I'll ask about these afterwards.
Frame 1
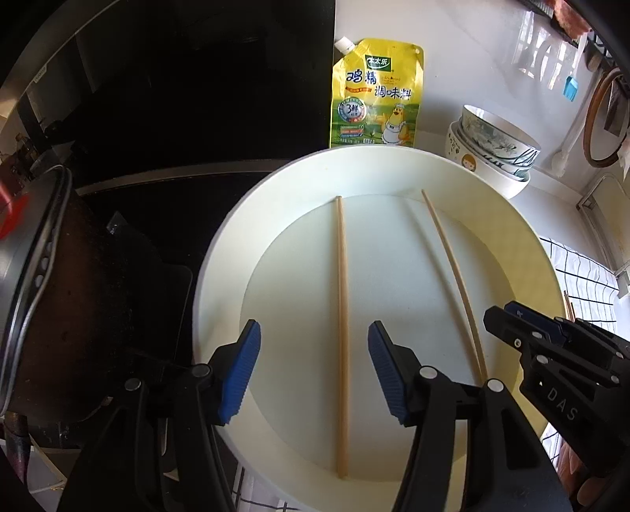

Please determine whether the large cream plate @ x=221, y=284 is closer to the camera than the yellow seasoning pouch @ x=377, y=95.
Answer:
Yes.
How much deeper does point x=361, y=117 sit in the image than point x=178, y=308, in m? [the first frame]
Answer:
0.076
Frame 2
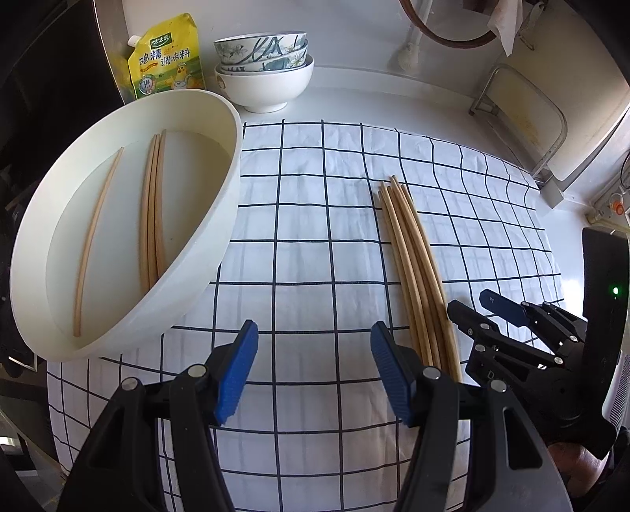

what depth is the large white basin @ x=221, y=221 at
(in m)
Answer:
0.135
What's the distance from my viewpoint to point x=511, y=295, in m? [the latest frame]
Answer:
0.204
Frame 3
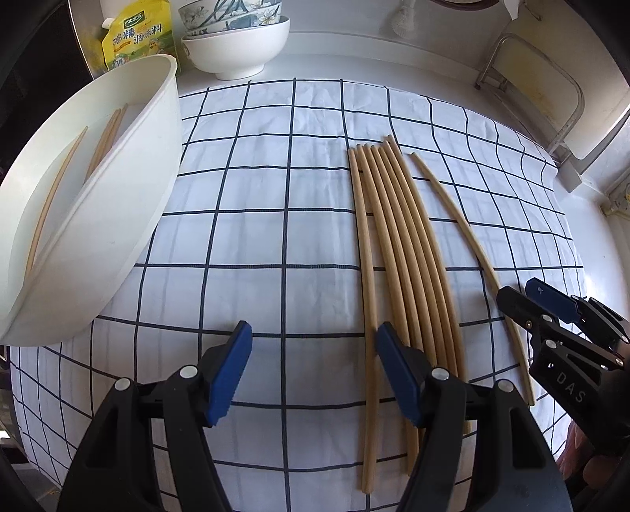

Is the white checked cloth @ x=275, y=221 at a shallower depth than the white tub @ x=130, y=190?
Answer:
No.
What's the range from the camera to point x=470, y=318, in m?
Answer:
0.134
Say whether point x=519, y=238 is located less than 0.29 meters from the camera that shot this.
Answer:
Yes.
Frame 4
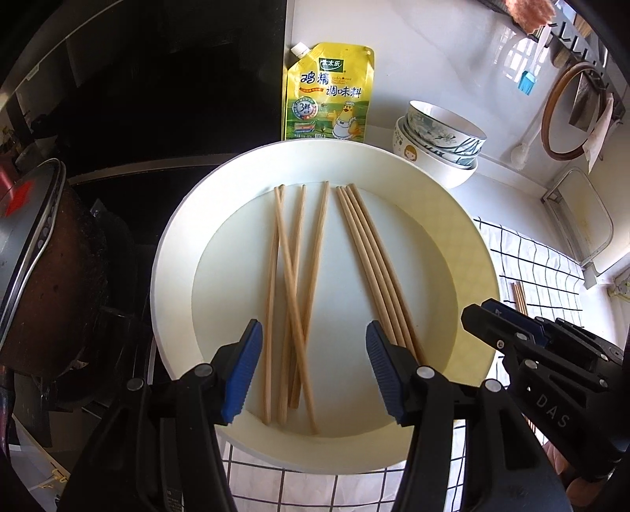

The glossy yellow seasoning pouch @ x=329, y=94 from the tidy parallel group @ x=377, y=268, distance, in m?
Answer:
0.260
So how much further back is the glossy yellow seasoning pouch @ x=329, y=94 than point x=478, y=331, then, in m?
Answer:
0.166
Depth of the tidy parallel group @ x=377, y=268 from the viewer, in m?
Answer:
0.223
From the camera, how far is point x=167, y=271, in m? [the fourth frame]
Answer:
0.158
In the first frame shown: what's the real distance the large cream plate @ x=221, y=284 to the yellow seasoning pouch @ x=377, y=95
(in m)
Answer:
0.293
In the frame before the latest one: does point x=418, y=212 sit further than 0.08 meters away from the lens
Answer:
Yes.
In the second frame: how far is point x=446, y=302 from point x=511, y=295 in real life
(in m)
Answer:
0.103
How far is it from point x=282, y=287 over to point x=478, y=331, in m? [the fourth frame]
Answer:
0.157
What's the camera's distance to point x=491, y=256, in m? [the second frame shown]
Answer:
0.222
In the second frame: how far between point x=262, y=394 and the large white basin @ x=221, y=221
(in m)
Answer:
0.123
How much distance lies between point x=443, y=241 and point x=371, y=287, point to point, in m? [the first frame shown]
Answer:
0.093
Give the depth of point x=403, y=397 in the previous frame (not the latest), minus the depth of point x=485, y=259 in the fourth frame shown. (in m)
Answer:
-0.112
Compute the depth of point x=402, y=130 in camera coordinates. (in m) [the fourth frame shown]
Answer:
0.279
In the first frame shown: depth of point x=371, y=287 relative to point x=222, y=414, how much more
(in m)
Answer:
0.127
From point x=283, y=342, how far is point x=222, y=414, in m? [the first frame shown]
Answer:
0.106
